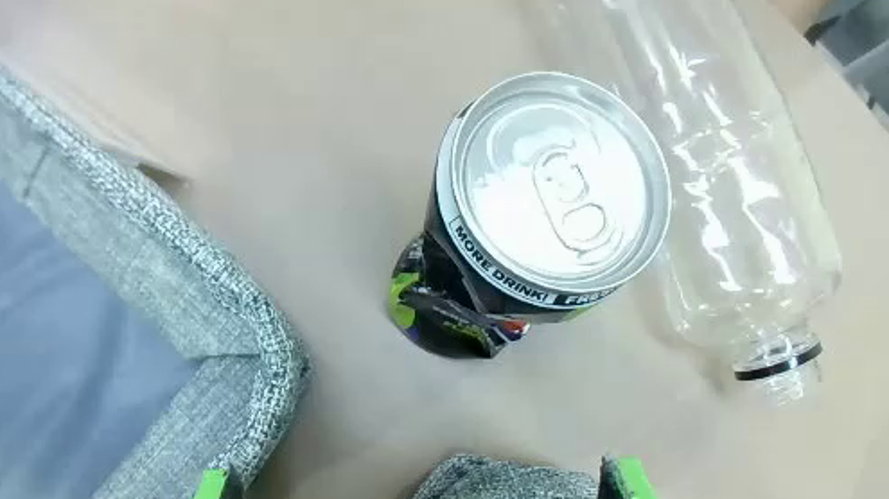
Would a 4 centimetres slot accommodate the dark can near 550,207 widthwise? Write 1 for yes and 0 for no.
0
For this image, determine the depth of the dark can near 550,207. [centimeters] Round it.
14 centimetres
